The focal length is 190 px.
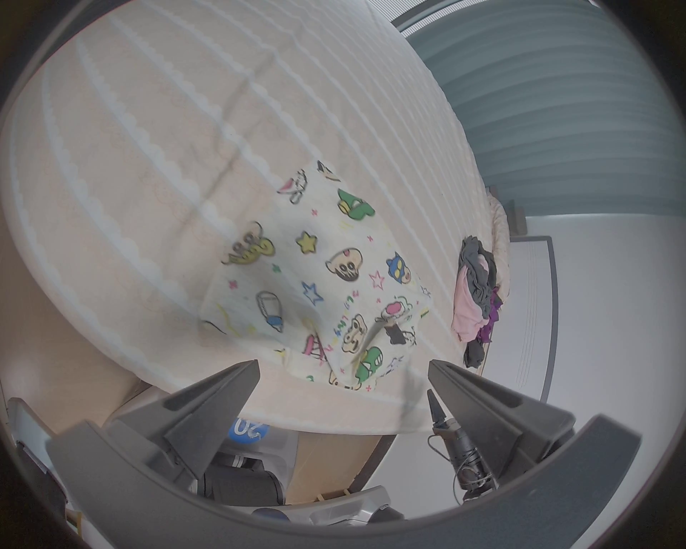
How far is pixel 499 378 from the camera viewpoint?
0.783m

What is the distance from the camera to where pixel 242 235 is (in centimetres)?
14.6

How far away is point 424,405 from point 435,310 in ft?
0.946

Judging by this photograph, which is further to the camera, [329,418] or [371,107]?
[371,107]

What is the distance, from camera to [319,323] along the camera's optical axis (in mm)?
178

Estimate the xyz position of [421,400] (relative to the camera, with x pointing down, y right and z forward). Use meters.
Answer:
(0.348, 0.218, 0.426)

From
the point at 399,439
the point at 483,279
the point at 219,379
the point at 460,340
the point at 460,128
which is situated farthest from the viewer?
the point at 399,439

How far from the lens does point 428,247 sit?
15.85 inches

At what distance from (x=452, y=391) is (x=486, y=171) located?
5.995 ft

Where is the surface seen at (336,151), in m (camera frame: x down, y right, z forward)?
(-0.181, -0.009, 0.241)

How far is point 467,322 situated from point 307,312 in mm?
550

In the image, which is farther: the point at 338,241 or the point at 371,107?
the point at 371,107

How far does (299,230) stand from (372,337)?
16.0cm

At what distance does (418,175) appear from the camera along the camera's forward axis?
1.281 feet

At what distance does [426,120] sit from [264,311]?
69.2 centimetres

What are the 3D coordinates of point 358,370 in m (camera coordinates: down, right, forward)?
(0.115, 0.019, 0.209)

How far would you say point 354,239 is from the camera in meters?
0.214

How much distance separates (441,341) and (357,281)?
1.370 feet

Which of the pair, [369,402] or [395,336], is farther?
[369,402]

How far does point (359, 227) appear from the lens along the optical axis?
0.718ft

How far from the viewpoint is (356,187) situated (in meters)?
0.266

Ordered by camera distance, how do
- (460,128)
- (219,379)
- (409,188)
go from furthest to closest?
(460,128)
(409,188)
(219,379)

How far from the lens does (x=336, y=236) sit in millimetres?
201
